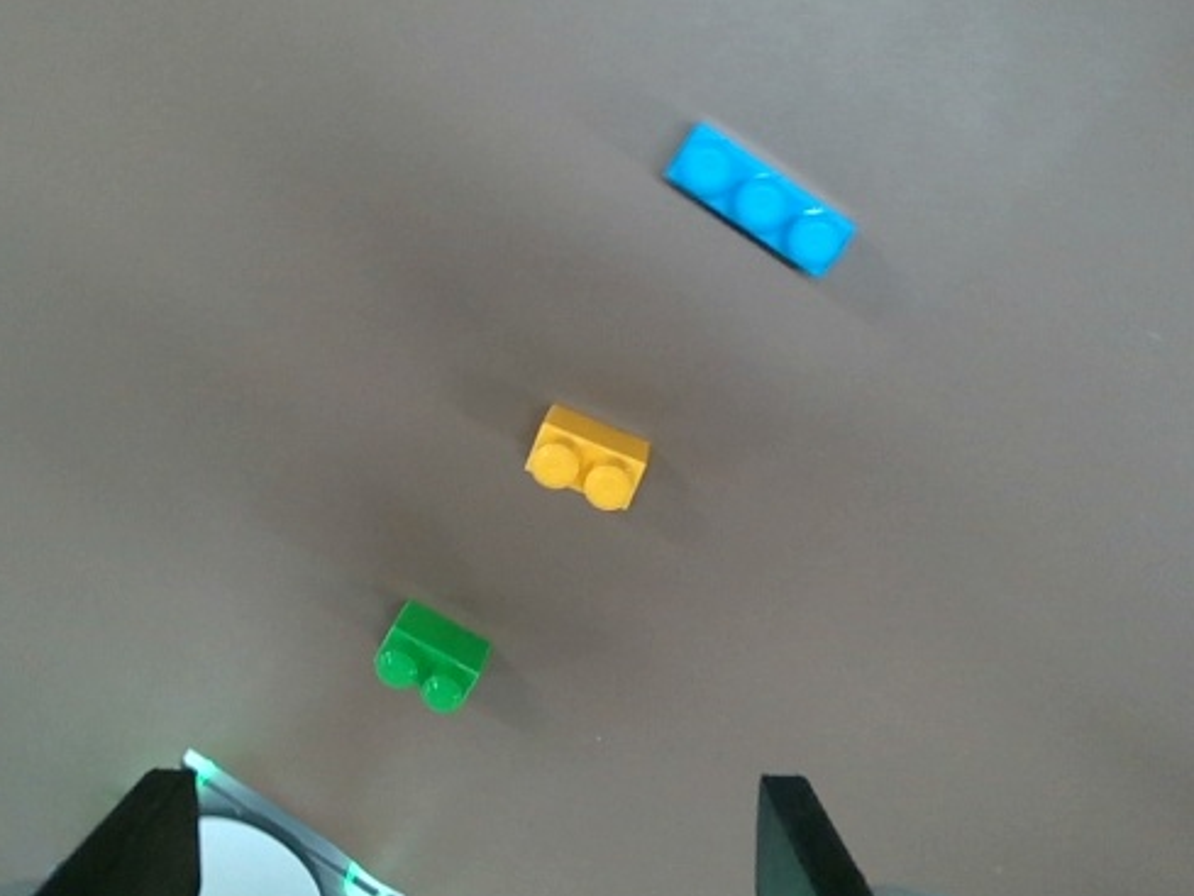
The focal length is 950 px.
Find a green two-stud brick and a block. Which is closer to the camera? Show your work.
Green two-stud brick: pixel (428, 655), depth ≈ 58.4 cm
Block: pixel (787, 218), depth ≈ 46.7 cm
Depths: 46.7 < 58.4
Answer: block
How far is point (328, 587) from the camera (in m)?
0.628
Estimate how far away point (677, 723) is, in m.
0.621
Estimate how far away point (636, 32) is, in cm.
48.9
